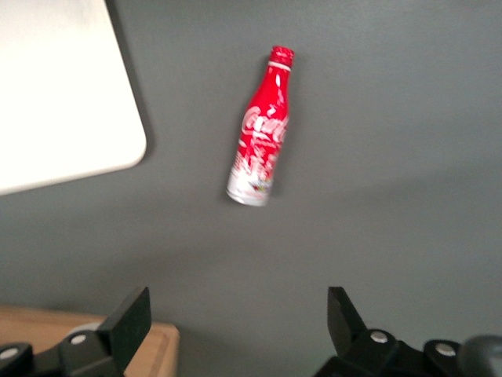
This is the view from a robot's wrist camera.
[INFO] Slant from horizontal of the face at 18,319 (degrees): 83 degrees
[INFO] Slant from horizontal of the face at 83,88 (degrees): 1 degree
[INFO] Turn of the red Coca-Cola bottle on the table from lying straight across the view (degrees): 76 degrees
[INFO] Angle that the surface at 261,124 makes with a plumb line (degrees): 80 degrees
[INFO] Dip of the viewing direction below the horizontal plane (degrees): 74 degrees
